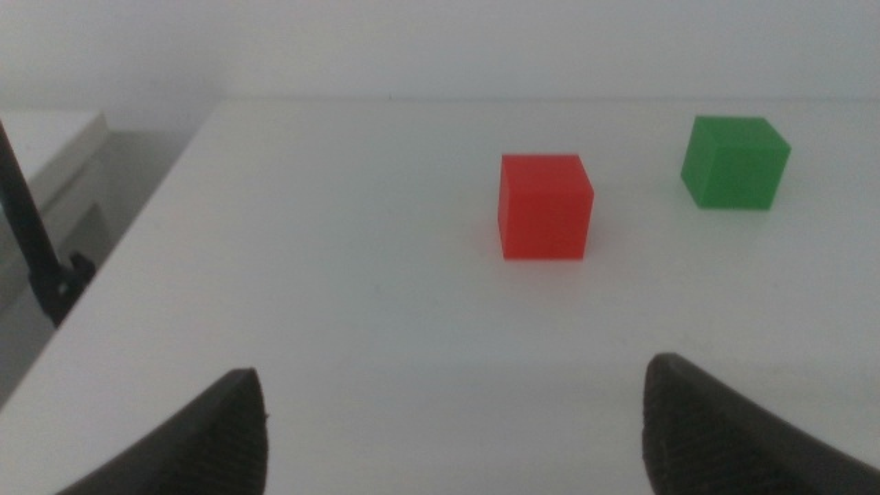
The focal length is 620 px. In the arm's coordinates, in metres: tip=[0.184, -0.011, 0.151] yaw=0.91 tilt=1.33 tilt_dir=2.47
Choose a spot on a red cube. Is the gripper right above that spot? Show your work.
Red cube: at (546, 206)
Where the gripper would land: below the picture
Gap right in the picture ~ 0.065 m
Gap up in the picture ~ 0.241 m
Picture right, in the arm's axes = (cos(yaw), sin(yaw)) = (cos(0.91), sin(0.91)) = (0.614, 0.790)
Picture up, in the arm's axes = (-sin(yaw), cos(yaw)) = (-0.790, 0.614)
Move = gap right * picture right + gap up * picture up = 0.065 * (0.614, 0.790) + 0.241 * (-0.790, 0.614) = (-0.150, 0.199) m
New position = tip + move = (0.184, -0.011) + (-0.150, 0.199) = (0.034, 0.188) m
Distance to move = sqrt((-0.150)**2 + 0.199**2) = 0.249 m
Lined up (within 0.02 m)? 0.249 >= 0.02, so no
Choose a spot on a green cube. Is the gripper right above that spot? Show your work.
Green cube: at (736, 162)
Where the gripper would land: below the picture
Gap right in the picture ~ 0.204 m
Gap up in the picture ~ 0.302 m
Picture right, in the arm's axes = (cos(yaw), sin(yaw)) = (cos(0.91), sin(0.91)) = (0.614, 0.790)
Picture up, in the arm's axes = (-sin(yaw), cos(yaw)) = (-0.790, 0.614)
Move = gap right * picture right + gap up * picture up = 0.204 * (0.614, 0.790) + 0.302 * (-0.790, 0.614) = (-0.113, 0.347) m
New position = tip + move = (0.184, -0.011) + (-0.113, 0.347) = (0.071, 0.336) m
Distance to move = sqrt((-0.113)**2 + 0.347**2) = 0.365 m
Lined up (within 0.02 m)? 0.365 >= 0.02, so no
